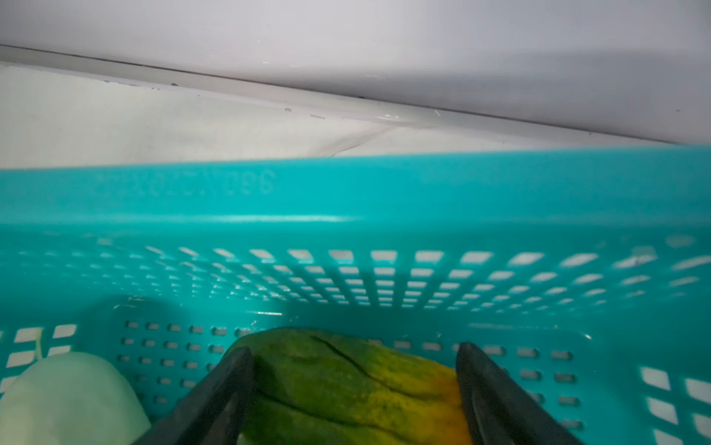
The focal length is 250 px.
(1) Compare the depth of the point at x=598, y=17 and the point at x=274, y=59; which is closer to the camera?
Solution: The point at x=598, y=17.
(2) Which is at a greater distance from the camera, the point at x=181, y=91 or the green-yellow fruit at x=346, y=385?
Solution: The point at x=181, y=91.
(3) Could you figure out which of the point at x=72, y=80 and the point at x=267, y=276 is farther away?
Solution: The point at x=72, y=80.
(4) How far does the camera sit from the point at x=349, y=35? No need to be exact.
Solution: Around 5 inches.
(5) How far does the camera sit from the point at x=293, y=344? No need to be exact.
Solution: Around 4 inches.
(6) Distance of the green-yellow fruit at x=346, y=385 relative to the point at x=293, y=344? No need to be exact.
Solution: Around 1 inch.
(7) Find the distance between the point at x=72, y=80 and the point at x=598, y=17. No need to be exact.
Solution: Around 14 inches.
